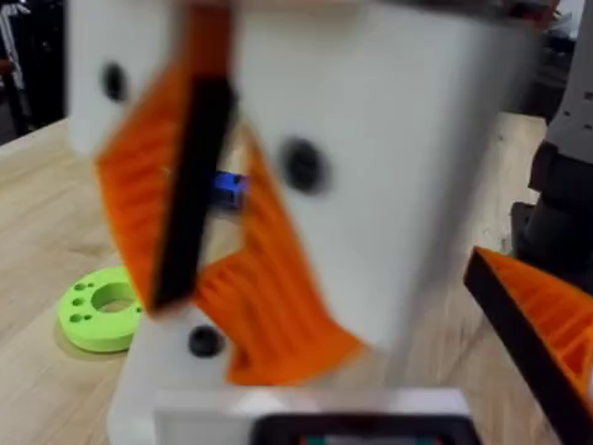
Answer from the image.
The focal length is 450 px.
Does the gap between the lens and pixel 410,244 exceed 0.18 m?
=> nope
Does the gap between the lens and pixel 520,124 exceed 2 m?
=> nope
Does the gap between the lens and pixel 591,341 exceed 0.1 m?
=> yep
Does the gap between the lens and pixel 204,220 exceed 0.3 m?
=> nope
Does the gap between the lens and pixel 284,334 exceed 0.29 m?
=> nope
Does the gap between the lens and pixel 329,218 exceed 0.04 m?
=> yep
